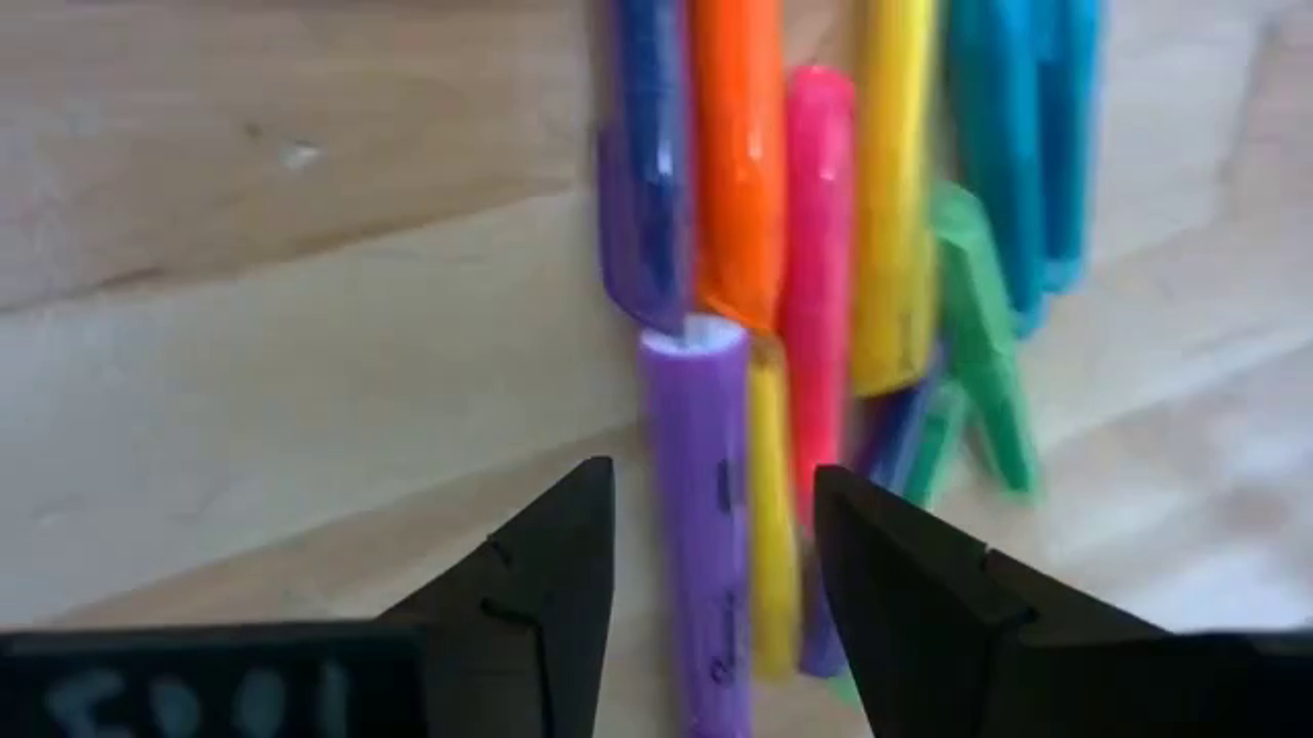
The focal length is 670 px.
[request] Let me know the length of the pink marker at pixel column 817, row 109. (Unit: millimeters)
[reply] 89 millimeters.
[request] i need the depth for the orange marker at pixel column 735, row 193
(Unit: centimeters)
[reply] 10.3 centimeters.
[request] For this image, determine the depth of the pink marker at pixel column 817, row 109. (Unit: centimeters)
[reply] Close to 10.4 centimeters.
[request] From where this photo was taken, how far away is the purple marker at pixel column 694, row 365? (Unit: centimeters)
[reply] The camera is 10.7 centimeters from the purple marker at pixel column 694, row 365.
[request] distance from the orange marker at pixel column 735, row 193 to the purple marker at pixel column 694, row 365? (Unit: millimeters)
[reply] Looks like 28 millimeters.
